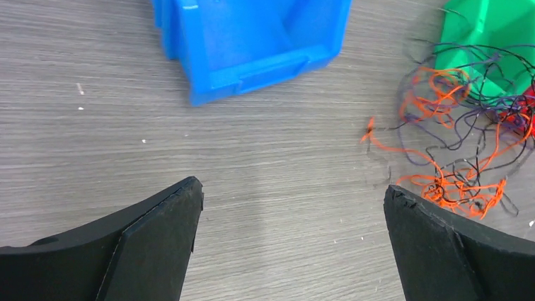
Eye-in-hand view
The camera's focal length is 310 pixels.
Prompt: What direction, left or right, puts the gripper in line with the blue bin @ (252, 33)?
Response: left

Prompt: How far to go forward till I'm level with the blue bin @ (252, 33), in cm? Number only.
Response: 23.7

